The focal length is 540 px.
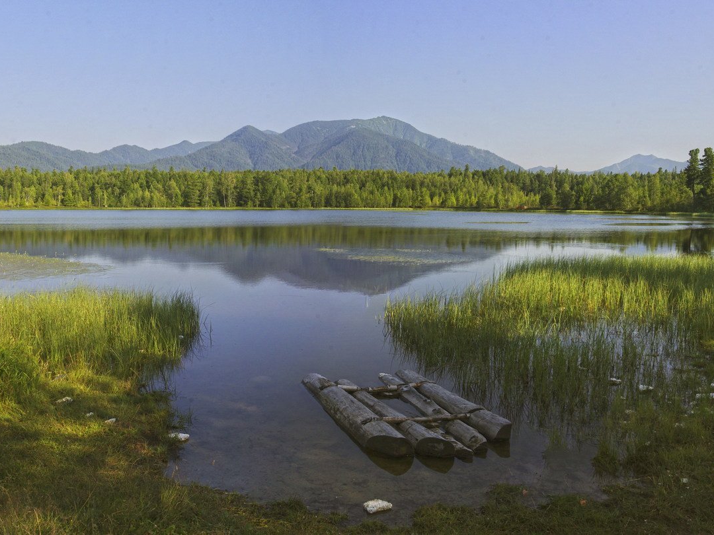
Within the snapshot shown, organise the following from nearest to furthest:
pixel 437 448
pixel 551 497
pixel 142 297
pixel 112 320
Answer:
pixel 551 497 → pixel 437 448 → pixel 112 320 → pixel 142 297

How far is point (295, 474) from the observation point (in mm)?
8041

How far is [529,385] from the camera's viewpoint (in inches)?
464

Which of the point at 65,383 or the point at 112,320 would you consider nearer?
the point at 65,383

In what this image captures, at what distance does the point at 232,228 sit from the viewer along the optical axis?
67.4m

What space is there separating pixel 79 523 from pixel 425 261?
30.4m

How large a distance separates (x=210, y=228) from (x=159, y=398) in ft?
188

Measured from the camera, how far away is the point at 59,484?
6680 mm

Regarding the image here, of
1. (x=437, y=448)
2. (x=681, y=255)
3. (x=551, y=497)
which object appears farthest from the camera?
(x=681, y=255)

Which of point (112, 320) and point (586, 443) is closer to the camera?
point (586, 443)

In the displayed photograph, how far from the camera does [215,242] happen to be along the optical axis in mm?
47342

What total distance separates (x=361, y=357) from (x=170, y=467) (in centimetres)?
705

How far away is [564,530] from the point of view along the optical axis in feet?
21.0

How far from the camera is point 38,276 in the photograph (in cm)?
2577

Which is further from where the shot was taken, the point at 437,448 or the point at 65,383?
the point at 65,383

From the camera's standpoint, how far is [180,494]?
6562 mm

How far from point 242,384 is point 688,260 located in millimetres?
25325

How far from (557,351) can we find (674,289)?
1146 centimetres

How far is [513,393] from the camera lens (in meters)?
11.4

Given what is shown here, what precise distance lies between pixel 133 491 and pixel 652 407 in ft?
28.6

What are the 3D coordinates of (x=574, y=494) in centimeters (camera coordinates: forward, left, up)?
(733, -290, -303)

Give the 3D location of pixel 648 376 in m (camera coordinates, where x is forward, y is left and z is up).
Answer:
(12.32, -6.50, -2.44)

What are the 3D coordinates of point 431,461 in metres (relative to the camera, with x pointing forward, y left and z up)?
(8.52, -1.15, -3.02)
